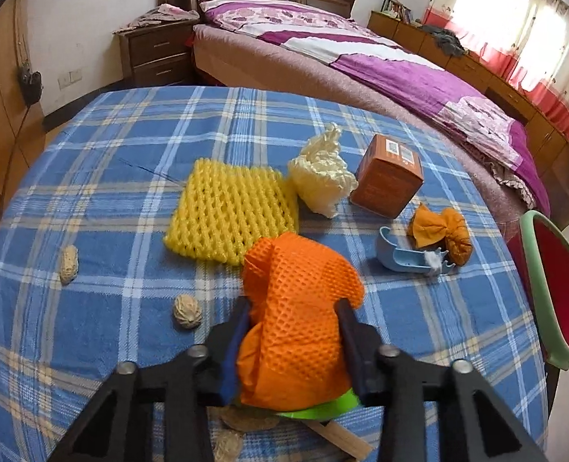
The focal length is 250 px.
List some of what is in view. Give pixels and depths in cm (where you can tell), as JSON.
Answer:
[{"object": "orange foam net", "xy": [297, 316]}, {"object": "yellow foam net", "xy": [229, 209]}, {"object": "twisted orange wrapper", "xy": [443, 230], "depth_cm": 18.6}, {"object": "green scrap", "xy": [324, 407], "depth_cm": 8.7}, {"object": "tabletop", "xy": [116, 132], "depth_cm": 21.6}, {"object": "flat wooden stick", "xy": [347, 442], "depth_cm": 9.2}]

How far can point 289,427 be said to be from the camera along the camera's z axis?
0.335ft

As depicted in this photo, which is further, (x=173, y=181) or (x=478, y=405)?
(x=173, y=181)

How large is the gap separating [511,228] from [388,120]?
524 mm

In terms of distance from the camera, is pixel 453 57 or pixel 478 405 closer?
pixel 478 405

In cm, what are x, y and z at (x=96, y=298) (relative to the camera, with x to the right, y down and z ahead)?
(-11.9, 4.1, 12.2)

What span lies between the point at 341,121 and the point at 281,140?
0.104 m

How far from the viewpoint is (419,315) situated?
15.4 cm

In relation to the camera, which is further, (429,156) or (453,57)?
(453,57)

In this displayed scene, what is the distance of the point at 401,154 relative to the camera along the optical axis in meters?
0.178

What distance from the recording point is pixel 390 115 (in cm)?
65.2

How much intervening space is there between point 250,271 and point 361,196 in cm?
12.6

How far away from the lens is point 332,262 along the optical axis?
117 millimetres

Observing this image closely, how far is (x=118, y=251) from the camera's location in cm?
14.3

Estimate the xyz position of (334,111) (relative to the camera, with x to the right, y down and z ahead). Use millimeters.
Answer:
(66, -162, 309)

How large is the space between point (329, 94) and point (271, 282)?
32.34 inches

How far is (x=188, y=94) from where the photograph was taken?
27.9cm

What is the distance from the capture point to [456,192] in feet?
0.851
